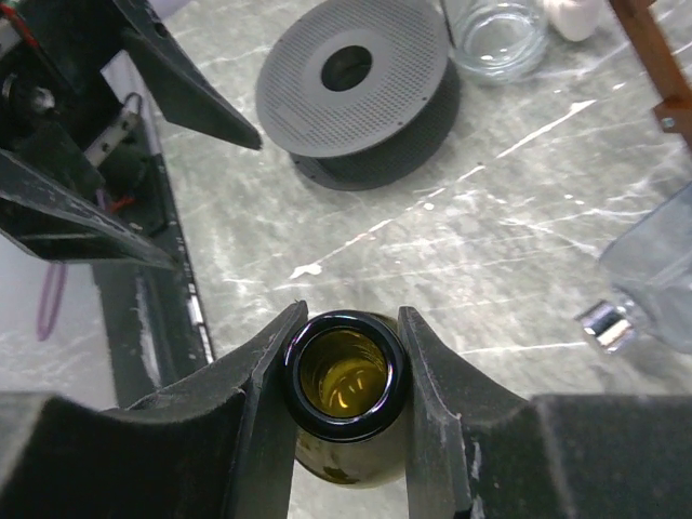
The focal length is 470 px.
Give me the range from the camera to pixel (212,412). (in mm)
66 mm
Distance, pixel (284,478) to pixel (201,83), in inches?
9.2 in
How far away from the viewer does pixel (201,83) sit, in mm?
275 mm
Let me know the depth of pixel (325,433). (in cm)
10.6 cm
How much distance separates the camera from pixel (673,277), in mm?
249 mm
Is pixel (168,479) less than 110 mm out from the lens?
Yes
